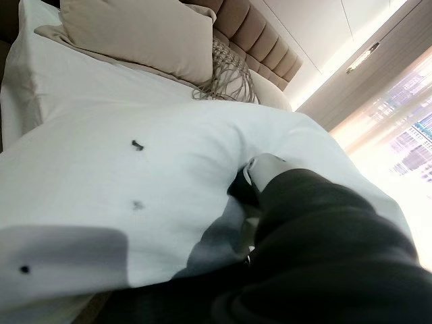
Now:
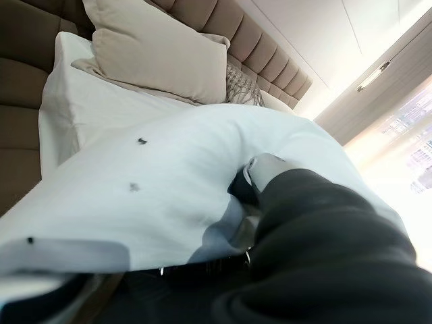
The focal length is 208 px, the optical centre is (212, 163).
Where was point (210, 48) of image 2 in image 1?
[194, 21]
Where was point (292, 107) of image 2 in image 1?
[282, 89]
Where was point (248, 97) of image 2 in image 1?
[236, 75]
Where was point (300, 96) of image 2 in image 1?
[289, 77]
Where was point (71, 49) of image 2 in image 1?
[35, 15]
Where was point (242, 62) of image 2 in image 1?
[230, 38]
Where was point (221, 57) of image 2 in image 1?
[206, 31]
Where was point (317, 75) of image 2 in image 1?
[307, 56]
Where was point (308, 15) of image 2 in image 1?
out of view
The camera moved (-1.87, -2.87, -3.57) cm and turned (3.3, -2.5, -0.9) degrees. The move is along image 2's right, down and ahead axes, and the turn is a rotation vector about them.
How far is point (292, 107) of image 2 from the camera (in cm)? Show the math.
Match in image 1: (282, 89)
Lens distortion: small
Without the rotation = (282, 89) rotated by (-3.3, 2.5, 0.9) degrees = (292, 102)
Shift in y = 102 - 107 = -5 px, too small to triangulate
Estimated depth: about 199.3 cm
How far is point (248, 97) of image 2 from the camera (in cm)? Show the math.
Match in image 1: (236, 75)
Lens distortion: small
Without the rotation = (236, 75) rotated by (-3.3, 2.5, 0.9) degrees = (246, 89)
Shift in y = 89 - 97 = -8 px, too small to triangulate
Estimated depth: about 110.8 cm
